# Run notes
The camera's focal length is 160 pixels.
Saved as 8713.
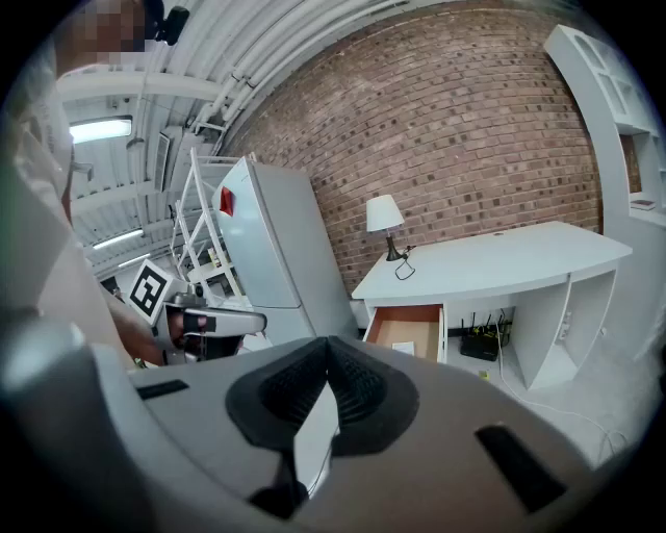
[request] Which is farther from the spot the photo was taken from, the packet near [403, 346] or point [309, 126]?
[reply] Out of the packet near [403, 346] and point [309, 126], the one further from the camera is point [309, 126].
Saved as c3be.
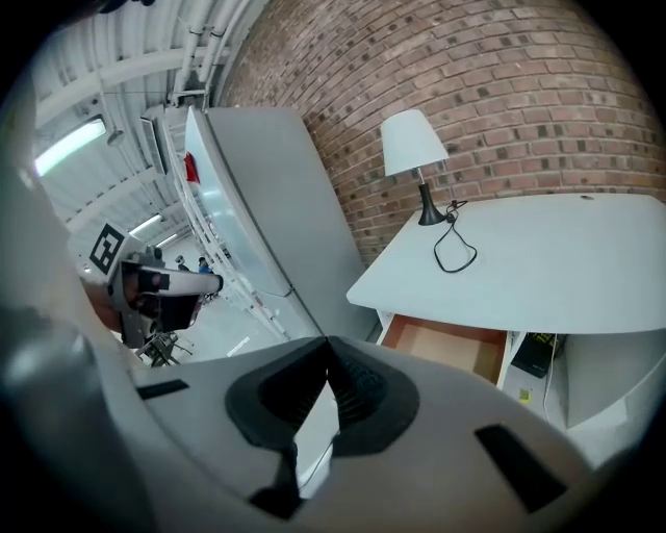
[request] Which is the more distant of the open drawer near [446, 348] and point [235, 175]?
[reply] For the open drawer near [446, 348] versus point [235, 175], the deeper object is point [235, 175].
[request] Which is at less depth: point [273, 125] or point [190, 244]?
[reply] Comparing point [273, 125] and point [190, 244], the smaller distance from the camera belongs to point [273, 125].
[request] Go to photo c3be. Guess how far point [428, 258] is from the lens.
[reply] Along the camera's viewing axis, point [428, 258] is 334 millimetres out.
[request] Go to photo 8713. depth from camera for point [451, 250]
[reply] The photo places point [451, 250] at a depth of 718 millimetres.
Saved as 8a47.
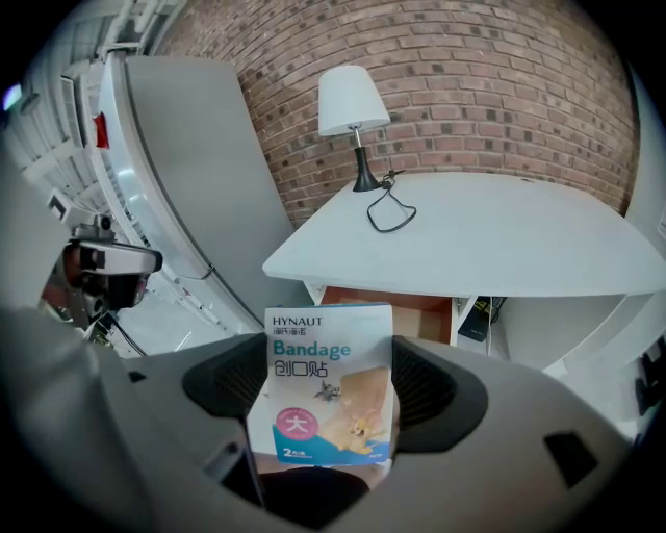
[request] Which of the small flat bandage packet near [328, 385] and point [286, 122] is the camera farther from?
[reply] Comparing how far the small flat bandage packet near [328, 385] and point [286, 122] are from the camera, the farther is point [286, 122].
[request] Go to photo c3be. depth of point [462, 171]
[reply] Point [462, 171] has a depth from the camera of 470 millimetres.
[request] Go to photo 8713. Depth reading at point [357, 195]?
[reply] Seen from the camera, point [357, 195] lies at a depth of 1069 millimetres.
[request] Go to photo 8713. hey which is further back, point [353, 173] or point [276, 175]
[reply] Of the two, point [353, 173] and point [276, 175], the farther is point [353, 173].
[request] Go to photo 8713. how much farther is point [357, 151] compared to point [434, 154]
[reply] Point [357, 151] is farther from the camera than point [434, 154] by 216 millimetres.
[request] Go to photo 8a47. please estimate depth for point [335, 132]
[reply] Seen from the camera, point [335, 132] lies at a depth of 418 millimetres.
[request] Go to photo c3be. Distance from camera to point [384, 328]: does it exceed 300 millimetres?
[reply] yes
